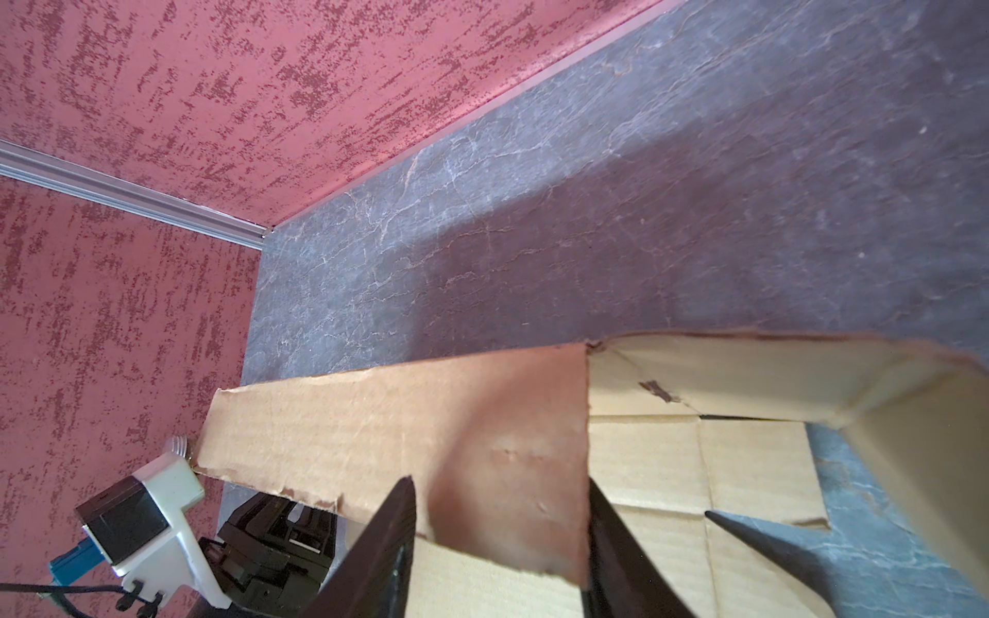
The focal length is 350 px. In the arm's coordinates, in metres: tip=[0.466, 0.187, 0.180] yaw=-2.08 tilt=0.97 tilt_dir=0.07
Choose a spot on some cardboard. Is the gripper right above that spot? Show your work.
Cardboard: pixel (341, 432)
Spot straight below the gripper: (484, 498)
Offset right in the image ≈ -0.069 m
Offset up in the image ≈ 0.014 m
Image right, in the arm's axes = (cos(yaw), sin(yaw)) = (cos(-2.08), sin(-2.08)) = (-0.487, -0.873)
Image up, in the arm's axes = (-sin(yaw), cos(yaw)) = (0.873, -0.487)
Move = offset right × image right + offset up × image up = -0.069 × (-0.487, -0.873) + 0.014 × (0.873, -0.487) = (0.046, 0.053) m
New position = tip + move = (0.466, 0.187) + (0.046, 0.053) = (0.512, 0.240) m
Distance to move = √(0.046² + 0.053²) = 0.070 m
Lined up (within 0.02 m)? 0.070 ≥ 0.02, so no
